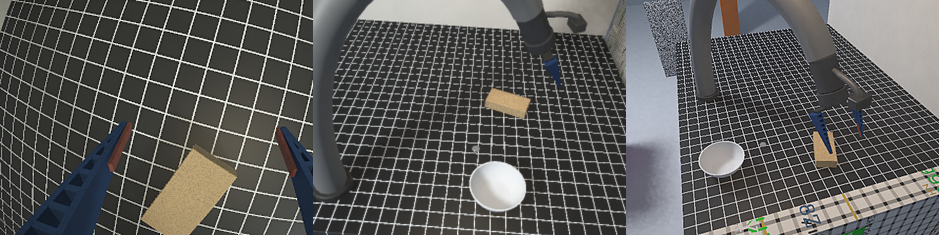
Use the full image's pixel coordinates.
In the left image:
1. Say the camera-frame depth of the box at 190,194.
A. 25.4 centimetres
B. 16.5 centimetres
A. 25.4 centimetres
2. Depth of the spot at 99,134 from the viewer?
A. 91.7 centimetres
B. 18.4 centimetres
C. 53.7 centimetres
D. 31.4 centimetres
D. 31.4 centimetres
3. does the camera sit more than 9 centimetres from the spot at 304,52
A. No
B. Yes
B. Yes
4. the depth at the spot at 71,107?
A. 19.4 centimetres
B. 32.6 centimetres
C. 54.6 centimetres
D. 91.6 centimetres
B. 32.6 centimetres
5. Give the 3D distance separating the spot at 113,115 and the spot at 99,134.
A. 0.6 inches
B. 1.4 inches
B. 1.4 inches
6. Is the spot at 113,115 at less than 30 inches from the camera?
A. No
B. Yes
B. Yes
